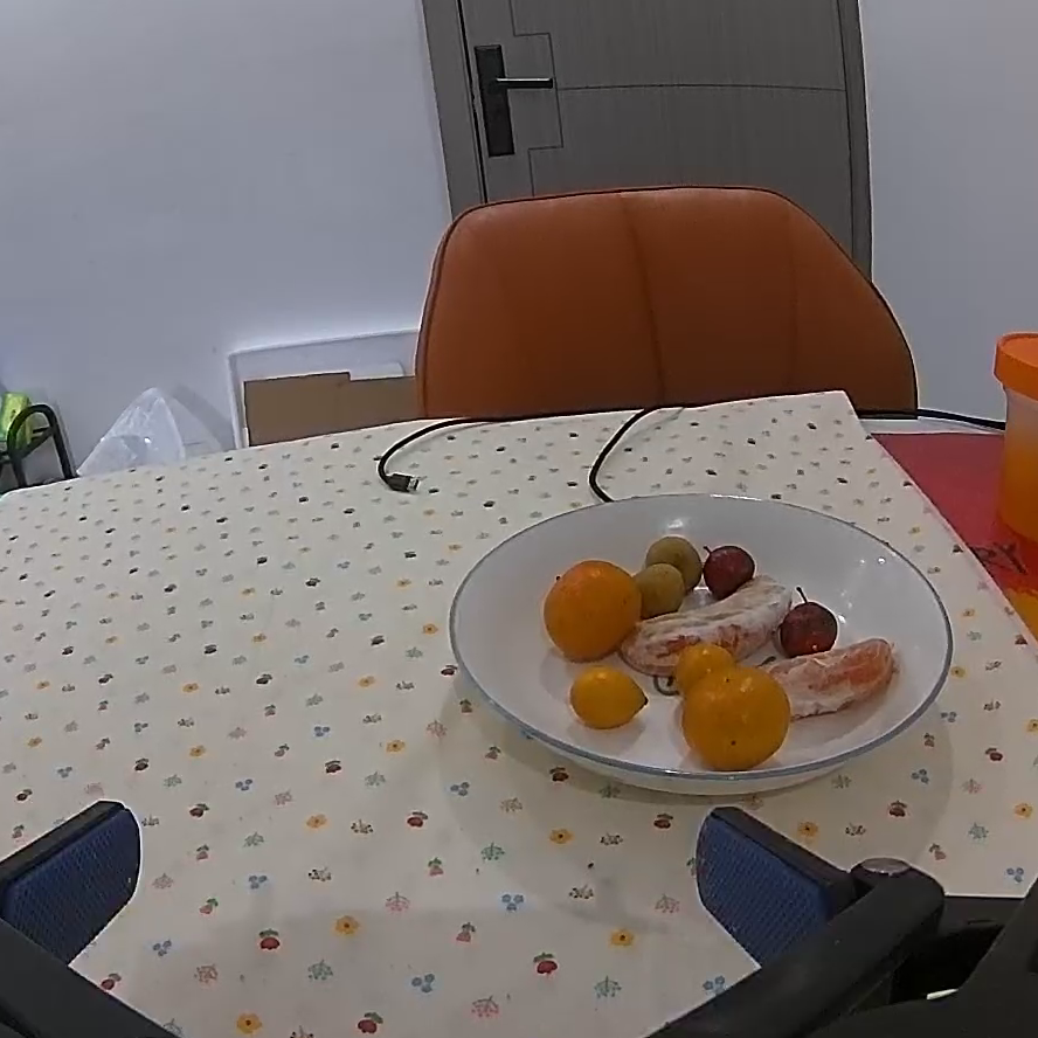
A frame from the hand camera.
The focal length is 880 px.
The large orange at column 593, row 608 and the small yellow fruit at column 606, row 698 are 2in apart.
